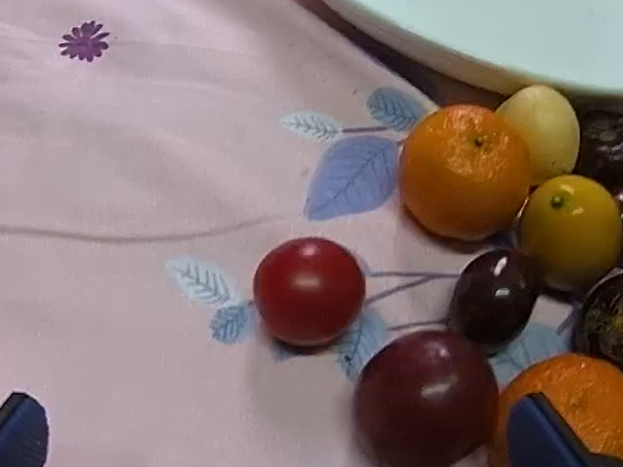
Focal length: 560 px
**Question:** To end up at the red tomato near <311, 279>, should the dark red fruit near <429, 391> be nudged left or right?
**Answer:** left

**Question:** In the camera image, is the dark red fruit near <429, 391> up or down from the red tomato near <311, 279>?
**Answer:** down

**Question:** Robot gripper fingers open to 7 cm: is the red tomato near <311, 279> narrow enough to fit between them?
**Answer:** yes

